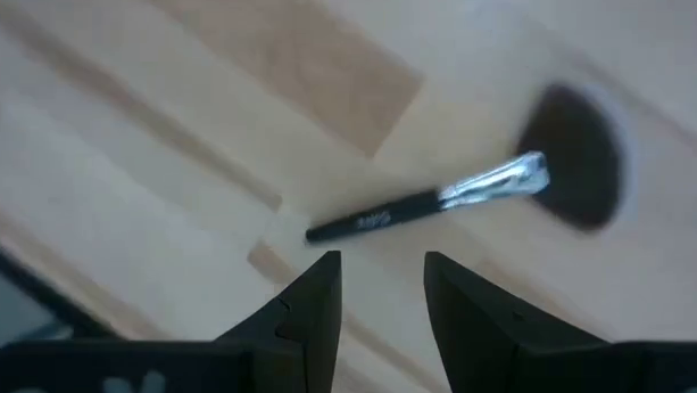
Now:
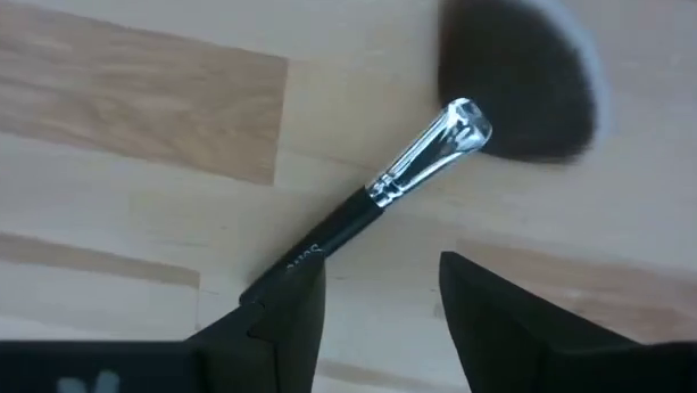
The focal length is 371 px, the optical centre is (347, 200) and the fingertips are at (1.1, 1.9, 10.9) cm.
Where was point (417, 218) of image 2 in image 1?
[458, 226]
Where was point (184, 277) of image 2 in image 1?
[269, 197]
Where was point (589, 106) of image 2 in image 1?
[615, 198]
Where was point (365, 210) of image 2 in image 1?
[428, 205]
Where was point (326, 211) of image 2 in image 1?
[400, 195]
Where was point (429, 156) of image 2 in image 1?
[494, 184]
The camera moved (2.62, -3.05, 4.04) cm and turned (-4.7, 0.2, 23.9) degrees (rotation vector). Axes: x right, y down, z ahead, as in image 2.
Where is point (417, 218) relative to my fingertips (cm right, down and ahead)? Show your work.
Match in image 1: (458, 226)
Lens distortion: small
Corrected for the turn = (458, 226) rotated by (4.7, -0.2, -23.9) degrees = (452, 149)
Shift in y = 149 − 218 = -69 px
Pixels from centre = 149 − 200 = -51 px
Depth = (focal length × move down − pixels from centre × move ahead) ÷ shift = (371 × (-3.05) − (-51) × 4.04) ÷ (-69) = (-1131.55 − (-206.04)) ÷ (-69) = -925.51 ÷ (-69) = 13.4 cm
Right of the camera = (x − centre x) × depth ÷ focal length = (417 − 347) × 13.4 ÷ 371 = 2.5 cm
Down from the camera = (y − centre y) × depth ÷ focal length = (218 − 200) × 13.4 ÷ 371 = 0.7 cm
Offset = (right, down, depth) − fingertips = (2.5, 0.7, 13.4) − (1.1, 1.9, 10.9) = (1.4, -1.2, 2.5) cm
Between the fingers? no
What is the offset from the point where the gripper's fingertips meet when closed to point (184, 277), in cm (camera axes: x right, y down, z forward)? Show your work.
Match in image 1: (269, 197)
Lens distortion: small
Corrected for the turn = (269, 197) rotated by (4.7, -0.2, -23.9) degrees = (267, 200)
Shift in x = 267 − 184 = 83 px
Pixels from centre = 267 − 347 = -80 px
Depth = (focal length × move right − pixels from centre × move ahead) ÷ shift = (371 × 2.62 − (-80) × 4.04) ÷ 83 = (972.02 − (-323.2)) ÷ 83 = 1295.22 ÷ 83 = 15.6 cm
Right of the camera = (x − centre x) × depth ÷ focal length = (184 − 347) × 15.6 ÷ 371 = -6.9 cm
Down from the camera = (y − centre y) × depth ÷ focal length = (277 − 200) × 15.6 ÷ 371 = 3.2 cm
Offset = (right, down, depth) − fingertips = (-6.9, 3.2, 15.6) − (1.1, 1.9, 10.9) = (-8.0, 1.3, 4.7) cm
Between the fingers? no
